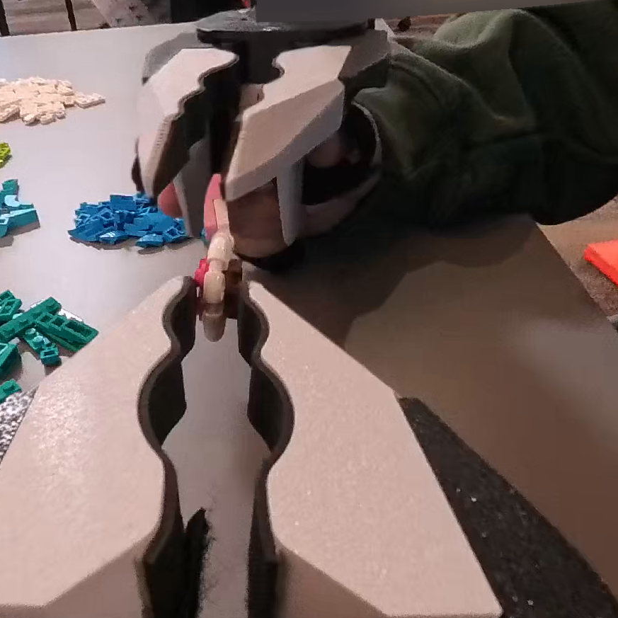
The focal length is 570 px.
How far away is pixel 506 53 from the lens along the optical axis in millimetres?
316

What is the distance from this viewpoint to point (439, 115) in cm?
29.7

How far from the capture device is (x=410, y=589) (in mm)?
67

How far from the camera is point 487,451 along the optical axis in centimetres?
21.7

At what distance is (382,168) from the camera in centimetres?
28.9

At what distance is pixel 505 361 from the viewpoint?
0.841ft

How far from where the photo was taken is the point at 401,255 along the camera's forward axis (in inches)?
12.70

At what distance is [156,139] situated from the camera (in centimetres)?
16.1

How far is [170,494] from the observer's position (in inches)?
2.92
